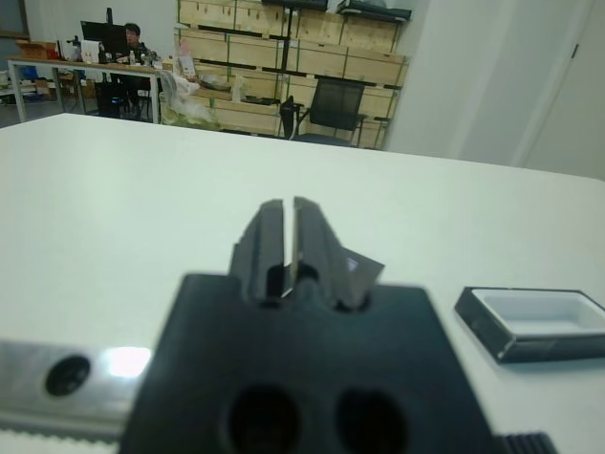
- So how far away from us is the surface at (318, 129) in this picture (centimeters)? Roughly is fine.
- 230 centimeters
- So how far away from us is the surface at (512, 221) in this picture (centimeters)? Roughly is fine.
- 40 centimeters
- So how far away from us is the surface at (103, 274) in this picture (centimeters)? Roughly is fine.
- 19 centimeters
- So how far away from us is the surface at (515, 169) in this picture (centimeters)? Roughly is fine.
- 71 centimeters
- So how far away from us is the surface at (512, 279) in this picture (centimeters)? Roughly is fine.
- 27 centimeters
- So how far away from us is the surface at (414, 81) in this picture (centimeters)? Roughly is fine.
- 209 centimeters
